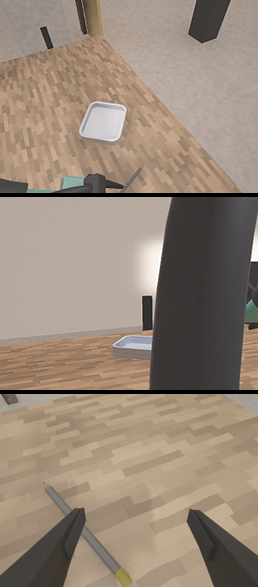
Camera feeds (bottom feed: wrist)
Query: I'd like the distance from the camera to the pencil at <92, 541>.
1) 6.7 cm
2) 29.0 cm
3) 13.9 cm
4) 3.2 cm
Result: 3)
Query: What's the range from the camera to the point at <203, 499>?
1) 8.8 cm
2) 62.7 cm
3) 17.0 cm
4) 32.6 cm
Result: 3)
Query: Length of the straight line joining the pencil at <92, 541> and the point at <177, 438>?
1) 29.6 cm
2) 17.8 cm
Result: 2)
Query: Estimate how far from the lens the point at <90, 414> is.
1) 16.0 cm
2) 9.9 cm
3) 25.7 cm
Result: 3)
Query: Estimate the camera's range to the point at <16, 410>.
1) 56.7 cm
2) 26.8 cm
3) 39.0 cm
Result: 2)
